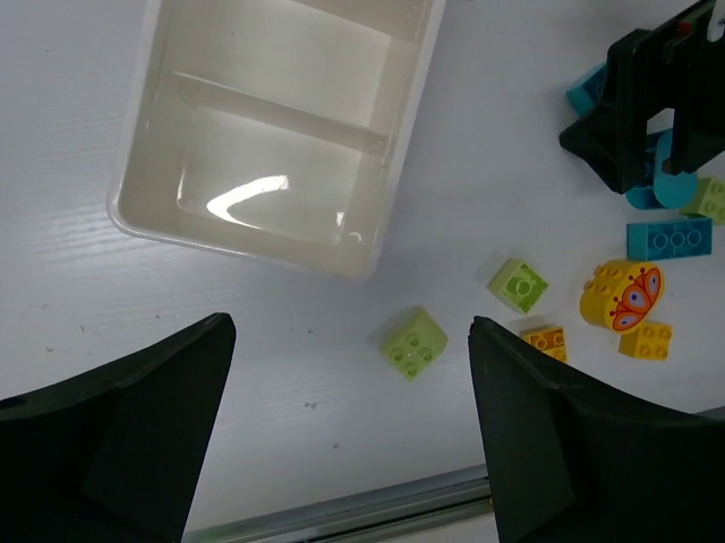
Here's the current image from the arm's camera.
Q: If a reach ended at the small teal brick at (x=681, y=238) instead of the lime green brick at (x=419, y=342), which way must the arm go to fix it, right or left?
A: left
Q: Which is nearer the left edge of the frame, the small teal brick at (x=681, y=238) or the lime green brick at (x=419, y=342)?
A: the lime green brick
